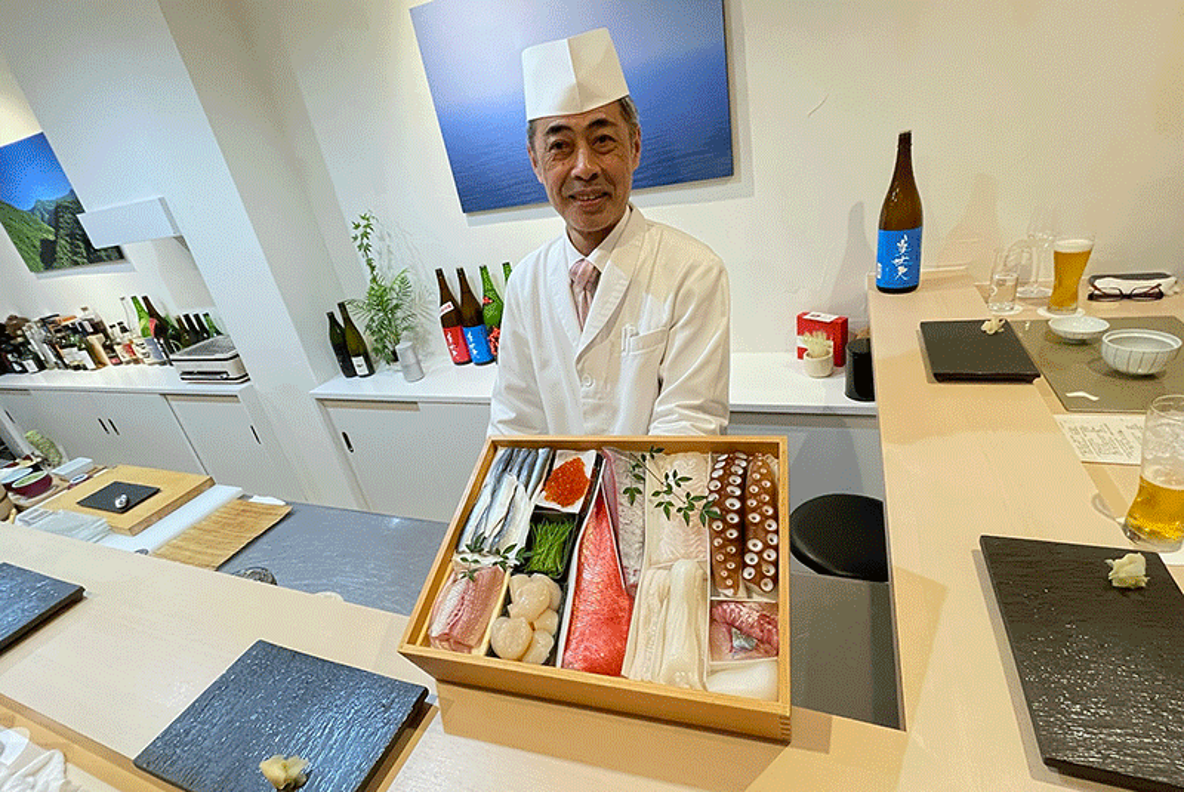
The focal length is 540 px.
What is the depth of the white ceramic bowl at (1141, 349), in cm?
99.5
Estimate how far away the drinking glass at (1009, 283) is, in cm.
140.4
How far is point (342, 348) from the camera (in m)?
2.656
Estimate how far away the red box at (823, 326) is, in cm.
191.8
